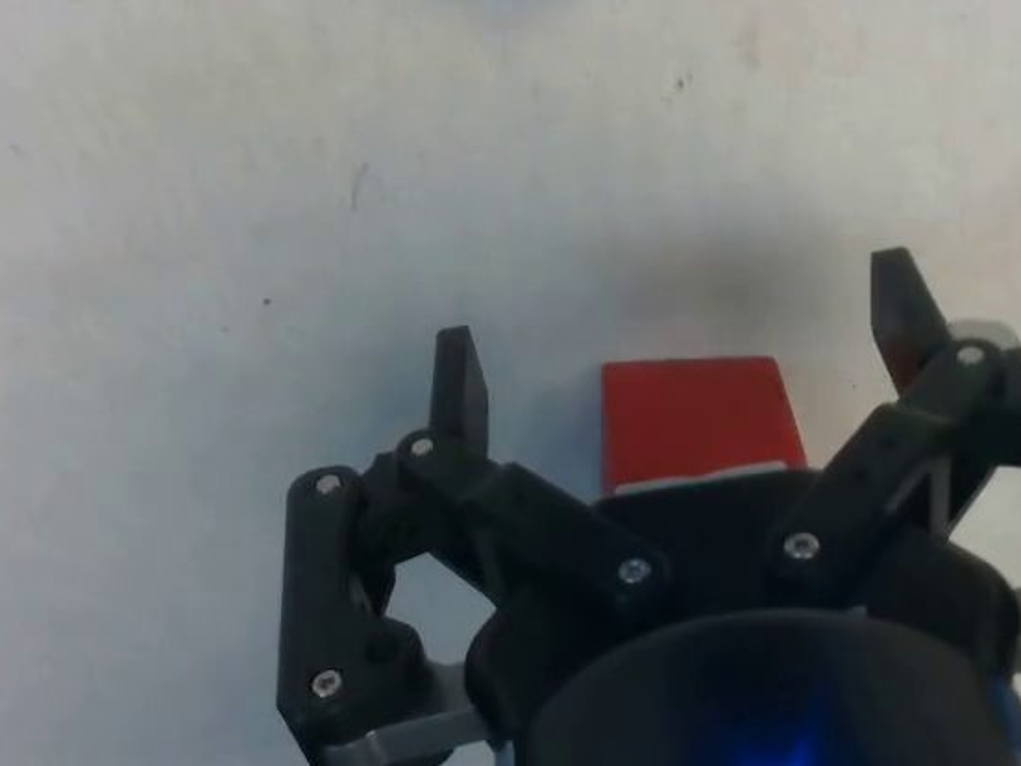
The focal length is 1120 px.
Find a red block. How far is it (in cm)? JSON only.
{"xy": [711, 415], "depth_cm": 29.4}
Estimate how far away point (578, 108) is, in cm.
26.4
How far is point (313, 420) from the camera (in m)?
0.33
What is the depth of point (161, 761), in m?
0.44
